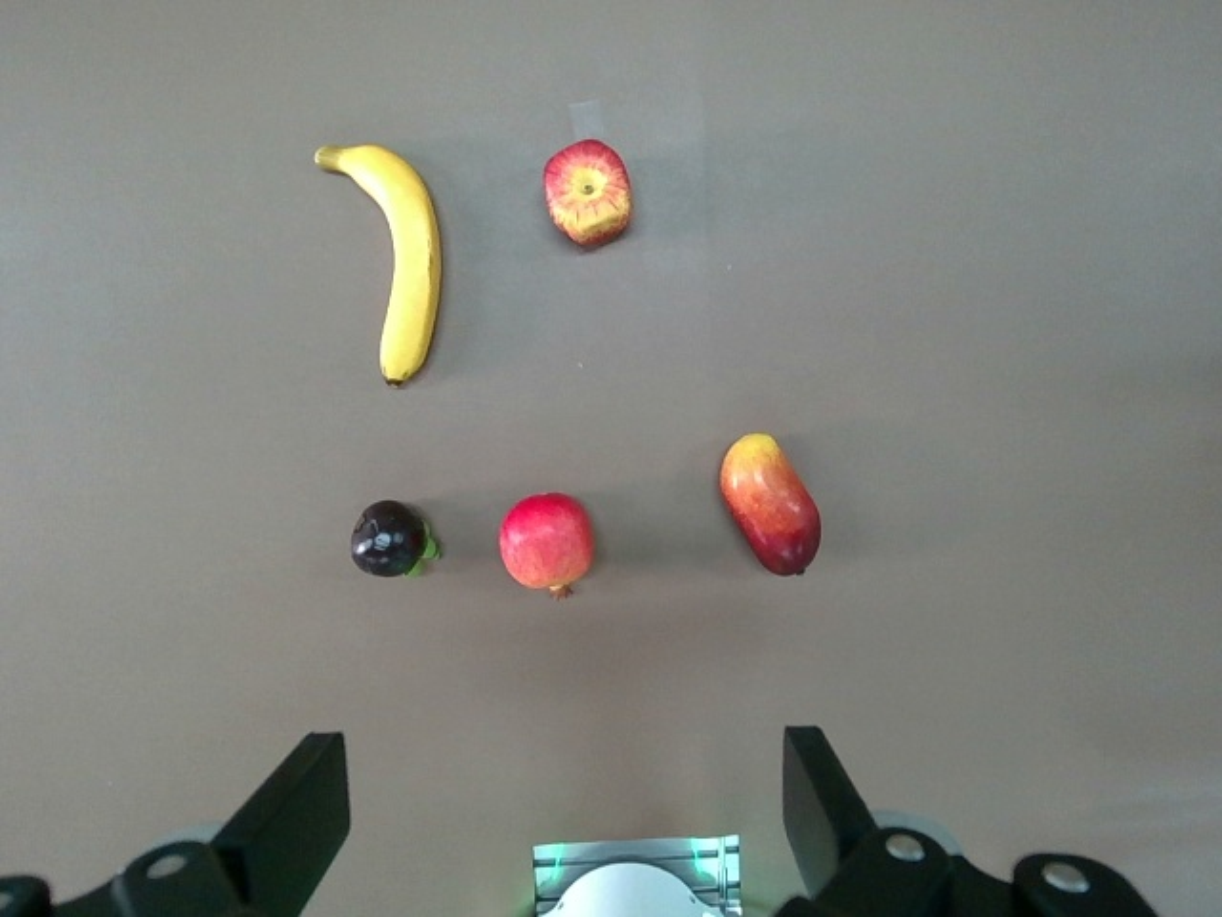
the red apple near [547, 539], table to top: 6.4 cm.
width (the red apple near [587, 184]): 6.3 cm.
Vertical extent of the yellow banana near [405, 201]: 3.1 cm.
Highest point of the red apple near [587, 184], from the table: 5.7 cm.
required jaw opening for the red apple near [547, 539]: 7.3 cm.
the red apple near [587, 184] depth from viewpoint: 53.7 cm.
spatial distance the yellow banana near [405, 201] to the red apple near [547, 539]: 28.1 cm.
